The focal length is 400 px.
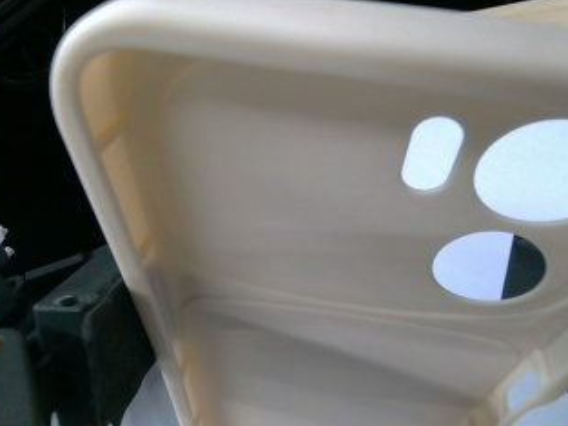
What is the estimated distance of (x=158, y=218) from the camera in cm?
7.3

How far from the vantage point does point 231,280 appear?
80mm

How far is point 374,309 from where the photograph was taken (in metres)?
0.078

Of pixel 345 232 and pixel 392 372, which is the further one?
pixel 392 372

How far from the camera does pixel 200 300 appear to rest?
0.279 ft

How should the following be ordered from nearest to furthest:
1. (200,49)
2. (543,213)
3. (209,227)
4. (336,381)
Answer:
(200,49), (209,227), (336,381), (543,213)

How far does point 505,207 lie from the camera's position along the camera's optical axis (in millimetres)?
221

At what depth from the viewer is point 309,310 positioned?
81 millimetres

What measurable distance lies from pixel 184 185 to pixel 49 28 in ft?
2.895

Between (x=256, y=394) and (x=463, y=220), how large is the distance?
7.5 cm

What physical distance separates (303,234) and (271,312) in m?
0.023

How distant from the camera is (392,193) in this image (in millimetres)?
62

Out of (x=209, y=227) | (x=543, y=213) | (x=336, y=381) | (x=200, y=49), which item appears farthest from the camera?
(x=543, y=213)

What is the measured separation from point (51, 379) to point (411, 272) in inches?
2.53

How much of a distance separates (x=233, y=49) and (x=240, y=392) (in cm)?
9.2

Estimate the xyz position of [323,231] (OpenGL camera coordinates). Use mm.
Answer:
(7, -3, -69)

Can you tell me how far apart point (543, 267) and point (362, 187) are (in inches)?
1.41

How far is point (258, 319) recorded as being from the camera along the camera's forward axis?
8.6cm

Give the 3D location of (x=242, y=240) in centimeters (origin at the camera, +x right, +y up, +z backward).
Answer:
(-0.8, -0.5, -7.3)

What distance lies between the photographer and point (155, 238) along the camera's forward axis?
0.075 metres

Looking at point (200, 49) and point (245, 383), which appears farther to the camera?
point (245, 383)

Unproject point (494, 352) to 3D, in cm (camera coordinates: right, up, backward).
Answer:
(4.3, -2.9, -7.9)

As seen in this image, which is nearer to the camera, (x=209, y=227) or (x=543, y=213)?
(x=209, y=227)
